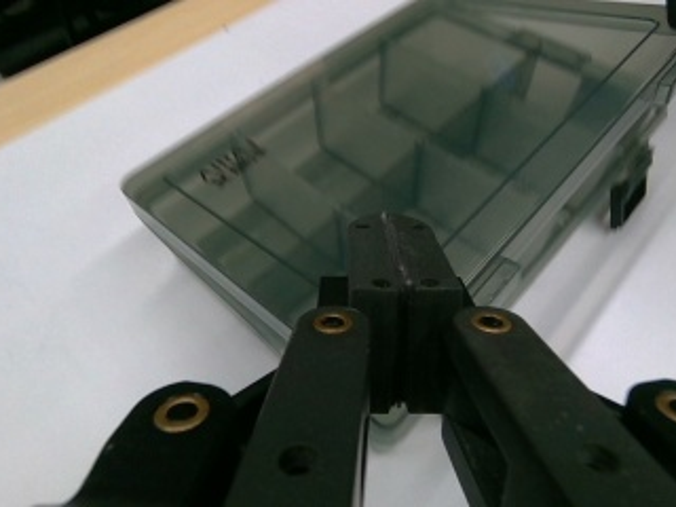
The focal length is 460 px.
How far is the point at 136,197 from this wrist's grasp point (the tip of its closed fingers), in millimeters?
117

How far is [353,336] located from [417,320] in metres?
0.017

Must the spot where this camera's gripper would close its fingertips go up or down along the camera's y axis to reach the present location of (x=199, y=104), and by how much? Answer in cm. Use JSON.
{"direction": "up", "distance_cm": 9.1}

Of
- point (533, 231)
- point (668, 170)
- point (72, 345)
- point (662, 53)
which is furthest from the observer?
point (668, 170)

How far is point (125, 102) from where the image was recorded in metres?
0.281

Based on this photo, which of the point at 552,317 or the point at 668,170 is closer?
the point at 552,317

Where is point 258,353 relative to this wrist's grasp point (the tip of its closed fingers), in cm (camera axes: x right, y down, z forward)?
(-4.5, 3.8, 7.2)

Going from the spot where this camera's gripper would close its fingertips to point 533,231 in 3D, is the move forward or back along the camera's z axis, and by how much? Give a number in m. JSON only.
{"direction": "forward", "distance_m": 0.025}

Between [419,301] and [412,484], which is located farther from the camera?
[412,484]

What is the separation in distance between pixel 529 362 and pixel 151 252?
0.623 ft

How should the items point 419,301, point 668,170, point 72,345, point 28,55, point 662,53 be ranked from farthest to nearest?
point 28,55, point 668,170, point 72,345, point 662,53, point 419,301

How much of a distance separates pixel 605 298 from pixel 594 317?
1.1 centimetres

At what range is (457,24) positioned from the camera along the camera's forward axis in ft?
0.807

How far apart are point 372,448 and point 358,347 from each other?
10.5cm

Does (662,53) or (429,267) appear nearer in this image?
(429,267)

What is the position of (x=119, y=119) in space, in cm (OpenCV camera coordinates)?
(-12.8, -7.9, 27.2)

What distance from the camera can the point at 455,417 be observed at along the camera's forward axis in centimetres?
7.9

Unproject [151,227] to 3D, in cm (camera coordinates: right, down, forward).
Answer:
(-7.2, -1.0, 17.9)

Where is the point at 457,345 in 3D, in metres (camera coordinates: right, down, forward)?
(0.019, 0.015, 0.072)

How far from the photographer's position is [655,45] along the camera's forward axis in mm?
171

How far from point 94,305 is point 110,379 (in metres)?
0.037

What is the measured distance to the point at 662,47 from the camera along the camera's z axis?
0.170 metres

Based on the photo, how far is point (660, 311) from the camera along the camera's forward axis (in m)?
0.182

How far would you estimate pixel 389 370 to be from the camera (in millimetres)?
86

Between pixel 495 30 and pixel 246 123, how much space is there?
140 millimetres

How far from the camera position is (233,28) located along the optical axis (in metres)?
0.322

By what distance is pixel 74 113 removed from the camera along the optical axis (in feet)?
0.911
